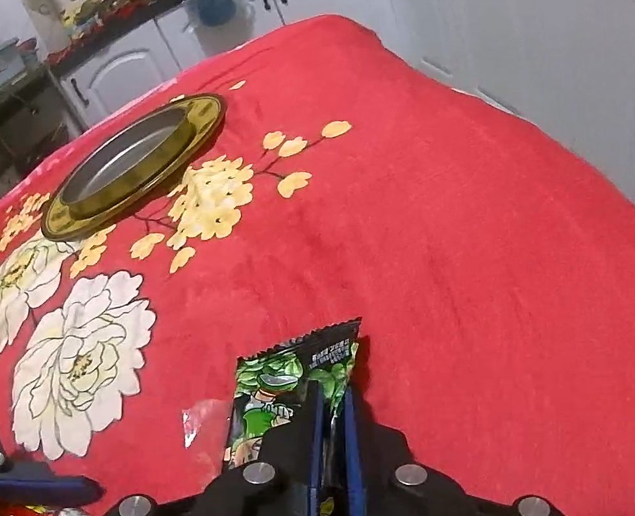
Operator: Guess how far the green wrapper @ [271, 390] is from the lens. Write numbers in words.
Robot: thirteen centimetres
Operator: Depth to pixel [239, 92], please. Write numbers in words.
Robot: thirty-four centimetres
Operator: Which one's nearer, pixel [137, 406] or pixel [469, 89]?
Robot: pixel [137, 406]
